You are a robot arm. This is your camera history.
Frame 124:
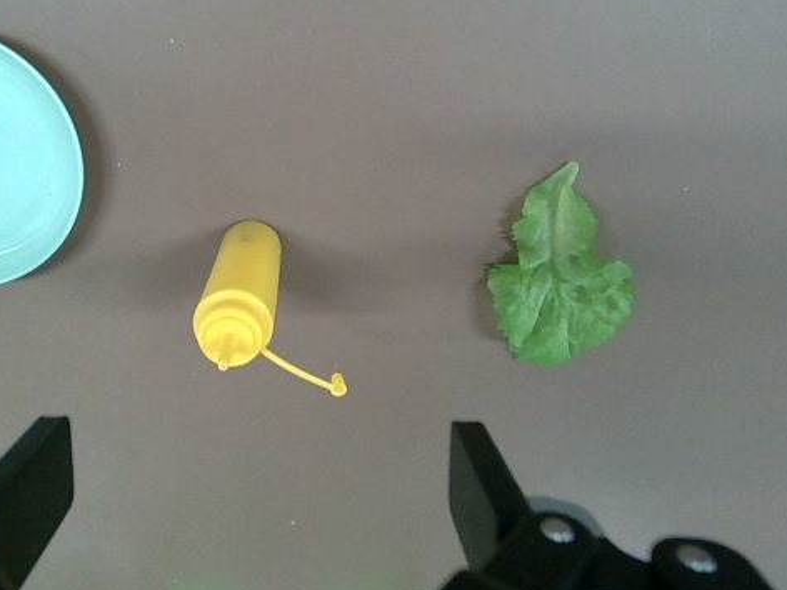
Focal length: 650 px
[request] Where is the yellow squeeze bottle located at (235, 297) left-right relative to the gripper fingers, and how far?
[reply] 3.0 cm to the left, roughly.
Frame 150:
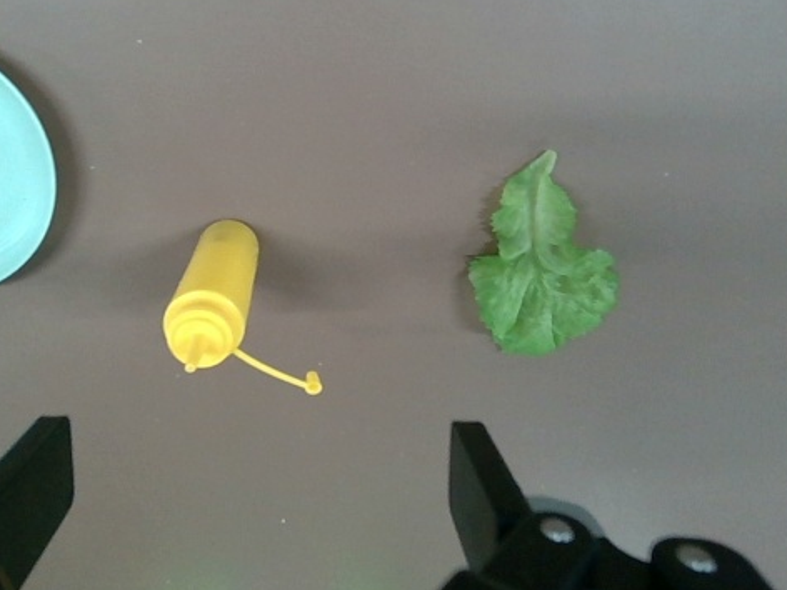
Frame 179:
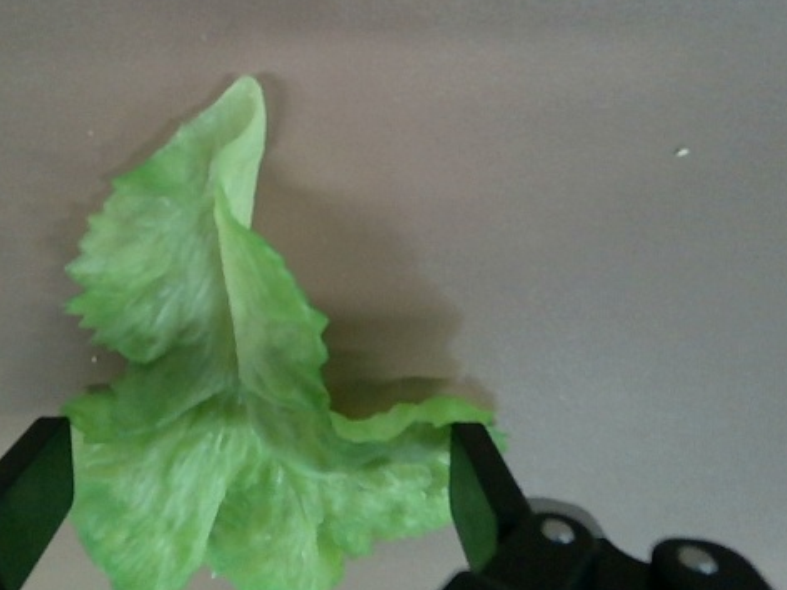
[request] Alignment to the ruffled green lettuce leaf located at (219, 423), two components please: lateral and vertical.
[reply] 1.2 cm to the left and 0.4 cm up in the end effector's frame.
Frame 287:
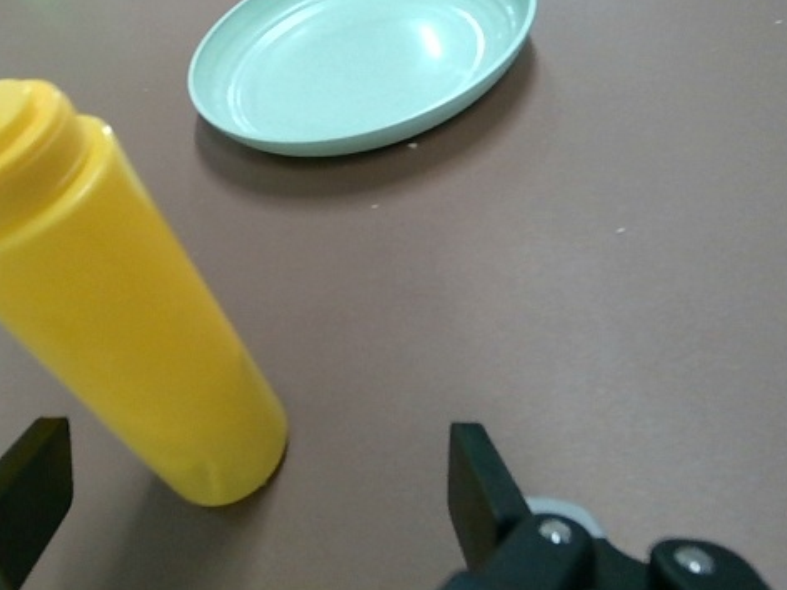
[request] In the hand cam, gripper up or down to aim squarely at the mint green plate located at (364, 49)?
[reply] Go up.
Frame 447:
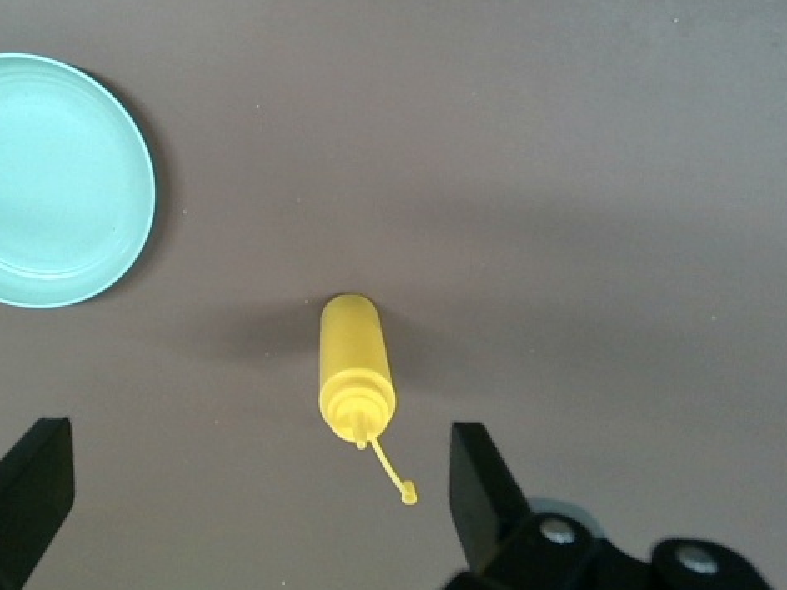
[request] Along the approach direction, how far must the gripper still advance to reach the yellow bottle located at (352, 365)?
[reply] I'd say 23.4 cm.
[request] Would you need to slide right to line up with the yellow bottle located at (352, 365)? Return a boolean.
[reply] True
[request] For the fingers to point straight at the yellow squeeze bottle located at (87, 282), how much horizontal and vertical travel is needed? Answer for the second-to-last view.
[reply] Shift 3.7 cm to the left and 4.5 cm up.
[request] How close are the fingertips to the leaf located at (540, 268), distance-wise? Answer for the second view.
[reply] About 39.9 cm straight-line.
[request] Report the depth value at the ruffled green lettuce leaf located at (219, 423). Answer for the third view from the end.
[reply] Approximately 16.2 cm.
